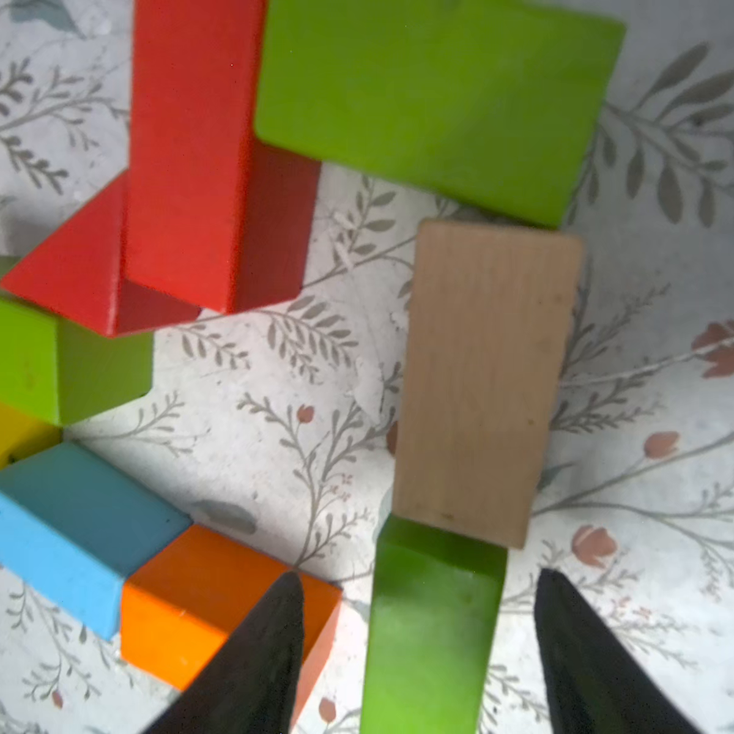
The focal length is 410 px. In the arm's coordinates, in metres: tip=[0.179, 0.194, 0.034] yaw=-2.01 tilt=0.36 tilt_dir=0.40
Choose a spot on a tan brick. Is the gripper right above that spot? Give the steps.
Tan brick: pixel (479, 381)
Going straight down, the gripper lands at: (428, 594)
Offset right in the picture ≈ 0.011 m
Offset up in the picture ≈ 0.048 m
Picture right, in the arm's axes = (cos(yaw), sin(yaw)) = (cos(-2.01), sin(-2.01)) = (-0.425, -0.905)
Picture up, in the arm's axes = (-sin(yaw), cos(yaw)) = (0.905, -0.425)
Move = offset right * picture right + offset up * picture up = 0.011 * (-0.425, -0.905) + 0.048 * (0.905, -0.425) = (0.039, -0.030) m
Goal = tip + move = (0.179, 0.194) + (0.039, -0.030) = (0.218, 0.164) m
Distance to move = sqrt(0.039^2 + (-0.030)^2) = 0.049 m
Lined up (within 0.02 m)? 0.049 >= 0.02, so no
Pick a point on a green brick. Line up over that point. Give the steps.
Green brick: pixel (430, 635)
Going straight down, the gripper lands at: (428, 594)
Offset right in the picture ≈ 0.001 m
Offset up in the picture ≈ -0.009 m
Picture right, in the arm's axes = (cos(yaw), sin(yaw)) = (cos(-2.01), sin(-2.01)) = (-0.425, -0.905)
Picture up, in the arm's axes = (-sin(yaw), cos(yaw)) = (0.905, -0.425)
Move = offset right * picture right + offset up * picture up = 0.001 * (-0.425, -0.905) + (-0.009) * (0.905, -0.425) = (-0.009, 0.003) m
Goal = tip + move = (0.179, 0.194) + (-0.009, 0.003) = (0.170, 0.197) m
Distance to move = sqrt((-0.009)^2 + 0.003^2) = 0.009 m
Lined up before the move (within 0.02 m)? 0.009 < 0.02, so yes
